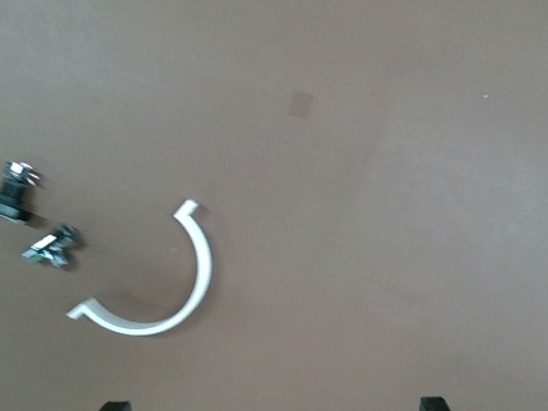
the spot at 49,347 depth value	59.6 centimetres
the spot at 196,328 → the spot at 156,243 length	11.3 centimetres
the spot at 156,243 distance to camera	58.6 centimetres
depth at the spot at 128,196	58.6 centimetres
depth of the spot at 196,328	58.5 centimetres
